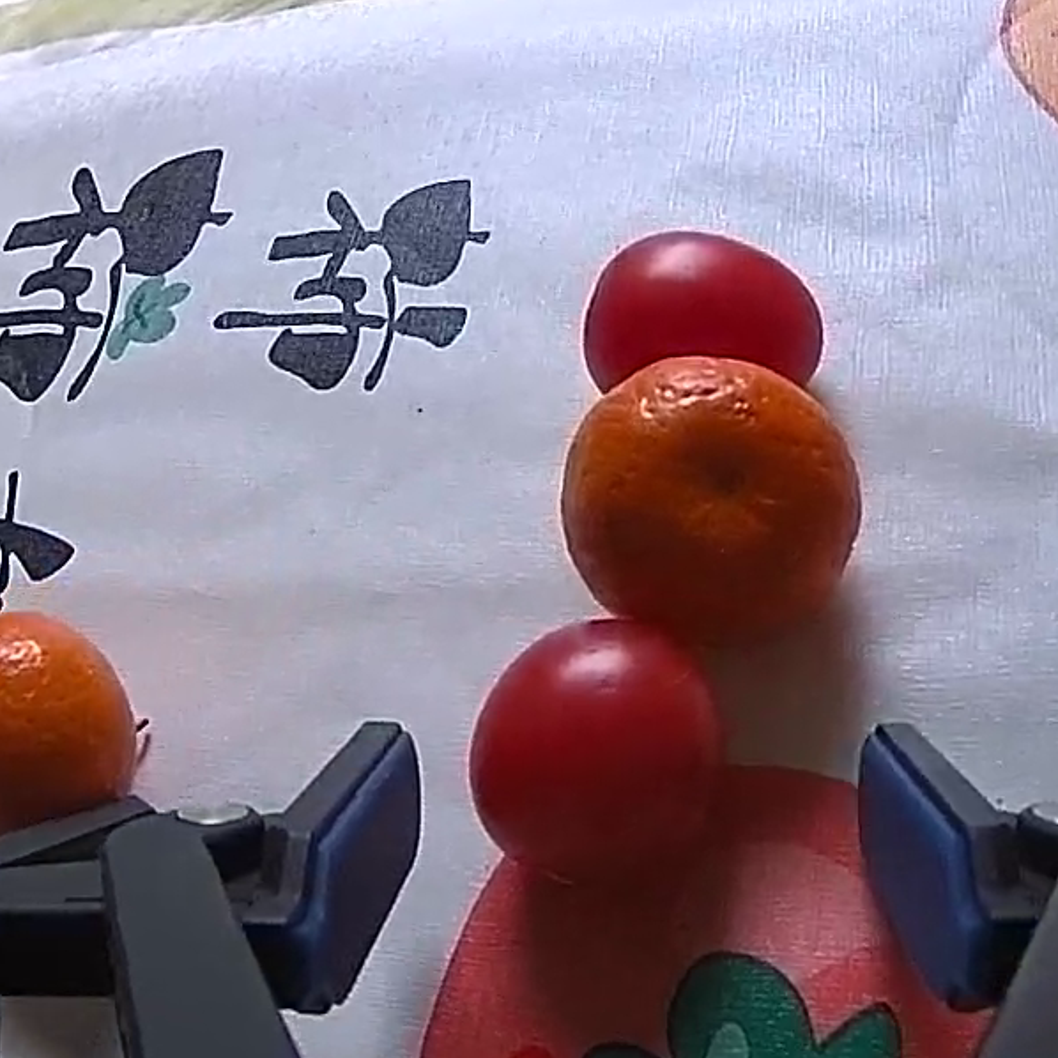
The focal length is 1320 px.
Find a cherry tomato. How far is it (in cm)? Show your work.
Pixel: (683, 291)
Edge pixels: (589, 312), (818, 306)
Apparent span = √((818 − 589)² + (312 − 306)²) = 229 px
Real span ≈ 3.5 cm
Depth = focal length × real span / apparent span = 1320 × 3.5 / 229 = 20.2 cm
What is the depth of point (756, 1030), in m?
0.151
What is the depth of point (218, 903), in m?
0.082
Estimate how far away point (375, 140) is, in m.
0.272
